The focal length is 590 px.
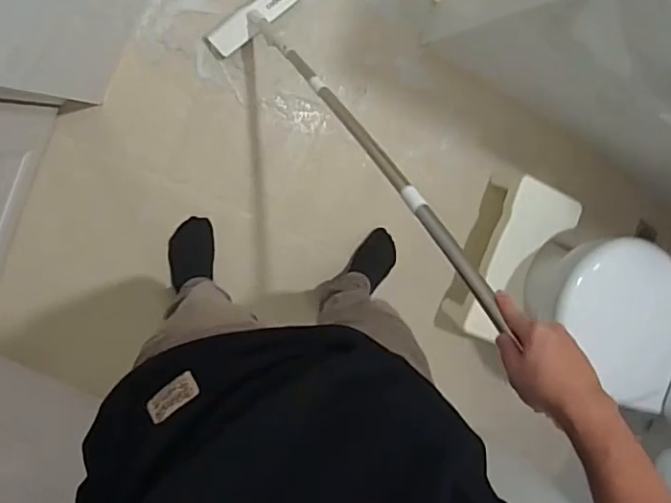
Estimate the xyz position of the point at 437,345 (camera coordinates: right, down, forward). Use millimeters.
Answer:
(265, 237, 1483)

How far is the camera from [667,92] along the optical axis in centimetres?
132.7

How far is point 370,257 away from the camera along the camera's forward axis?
1416 millimetres

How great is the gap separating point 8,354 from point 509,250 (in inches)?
49.38

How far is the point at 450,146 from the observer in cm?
142.1

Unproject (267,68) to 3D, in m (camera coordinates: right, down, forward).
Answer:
(-0.143, -0.411, 1.280)

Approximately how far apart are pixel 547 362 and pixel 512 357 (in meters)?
0.053

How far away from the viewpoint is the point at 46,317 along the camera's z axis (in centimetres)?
130.2

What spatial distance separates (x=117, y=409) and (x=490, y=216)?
1.093 m

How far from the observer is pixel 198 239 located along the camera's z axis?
1.346m

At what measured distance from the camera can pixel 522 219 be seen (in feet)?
4.261

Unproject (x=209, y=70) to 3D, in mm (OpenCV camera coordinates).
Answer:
(-272, -411, 1264)

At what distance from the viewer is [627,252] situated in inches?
46.76

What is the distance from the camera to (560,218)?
1286mm

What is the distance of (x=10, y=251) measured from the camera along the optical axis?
1.237m
